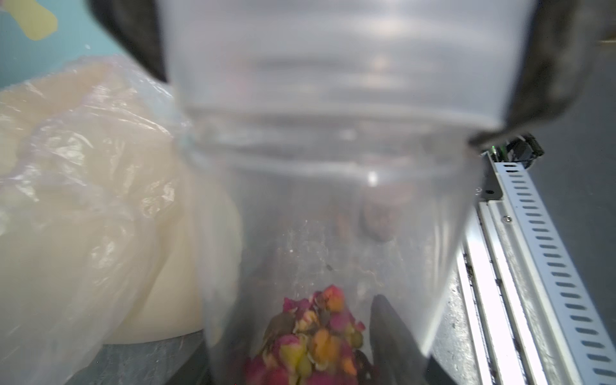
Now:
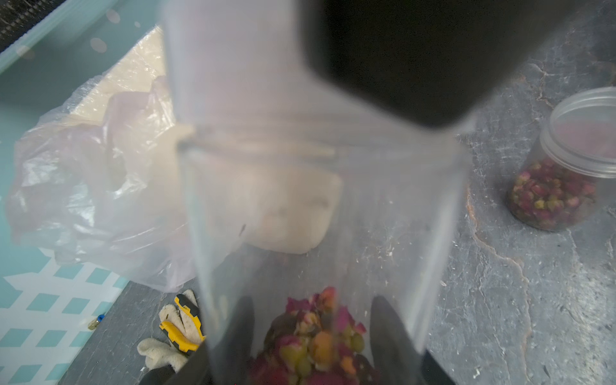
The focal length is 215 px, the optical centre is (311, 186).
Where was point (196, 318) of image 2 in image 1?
hidden
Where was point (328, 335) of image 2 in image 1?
on the gripper
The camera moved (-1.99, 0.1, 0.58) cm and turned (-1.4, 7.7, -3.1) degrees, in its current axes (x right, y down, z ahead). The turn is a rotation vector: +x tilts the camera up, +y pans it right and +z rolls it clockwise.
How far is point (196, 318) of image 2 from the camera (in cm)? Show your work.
Match in image 1: hidden, so can't triangulate
Depth by eye ≈ 33.2 cm
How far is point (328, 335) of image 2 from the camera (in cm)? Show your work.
Match in image 1: it moves with the camera, so can't triangulate
Depth by eye ≈ 6.9 cm
